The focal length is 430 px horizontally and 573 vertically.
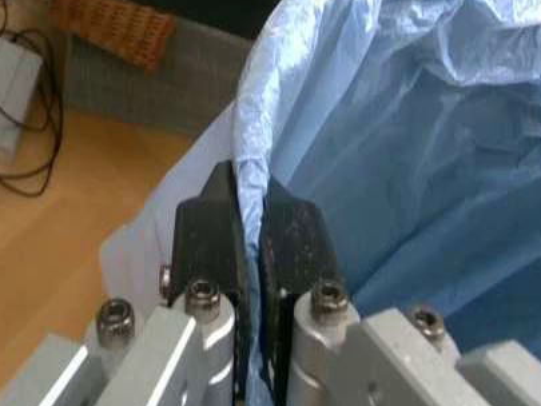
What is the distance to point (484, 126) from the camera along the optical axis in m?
0.212

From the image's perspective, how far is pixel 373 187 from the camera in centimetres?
22.8

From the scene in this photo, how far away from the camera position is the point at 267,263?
0.101 metres

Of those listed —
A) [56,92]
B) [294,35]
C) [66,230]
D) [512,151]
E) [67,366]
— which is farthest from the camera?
[56,92]

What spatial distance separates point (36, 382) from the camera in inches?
2.77

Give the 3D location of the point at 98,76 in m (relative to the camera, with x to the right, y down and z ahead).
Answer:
(-0.464, -0.256, 1.107)

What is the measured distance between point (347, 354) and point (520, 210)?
0.574ft

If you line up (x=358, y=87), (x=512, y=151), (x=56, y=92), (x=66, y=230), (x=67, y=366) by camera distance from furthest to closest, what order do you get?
1. (x=56, y=92)
2. (x=66, y=230)
3. (x=512, y=151)
4. (x=358, y=87)
5. (x=67, y=366)

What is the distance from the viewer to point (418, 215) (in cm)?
23.7

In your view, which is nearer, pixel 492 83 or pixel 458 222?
pixel 492 83

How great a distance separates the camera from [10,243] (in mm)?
873

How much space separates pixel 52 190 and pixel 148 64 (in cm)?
36.0

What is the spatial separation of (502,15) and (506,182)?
0.066 metres

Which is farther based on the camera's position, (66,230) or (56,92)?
(56,92)

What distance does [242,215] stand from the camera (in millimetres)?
114

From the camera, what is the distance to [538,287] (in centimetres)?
23.0

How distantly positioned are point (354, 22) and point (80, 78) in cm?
108.6

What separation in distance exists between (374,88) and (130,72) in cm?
106.5

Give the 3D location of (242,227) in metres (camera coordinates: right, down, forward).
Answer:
(-0.007, 0.005, 0.111)

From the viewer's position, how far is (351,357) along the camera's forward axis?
83mm

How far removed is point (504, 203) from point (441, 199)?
0.027 metres

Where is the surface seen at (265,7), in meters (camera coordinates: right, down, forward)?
(-0.004, -0.104, 0.307)

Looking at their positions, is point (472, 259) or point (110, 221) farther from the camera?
point (110, 221)
